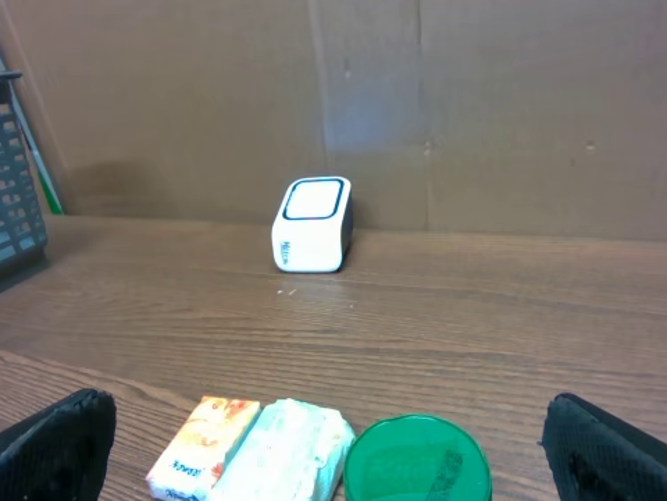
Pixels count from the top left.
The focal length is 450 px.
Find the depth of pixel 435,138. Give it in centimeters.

~58.4 cm

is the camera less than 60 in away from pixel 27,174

yes

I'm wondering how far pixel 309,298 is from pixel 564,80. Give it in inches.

~14.9 in

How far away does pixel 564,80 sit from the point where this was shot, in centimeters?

~50.2 cm

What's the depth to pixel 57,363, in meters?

~0.457 m

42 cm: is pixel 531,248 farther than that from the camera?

yes

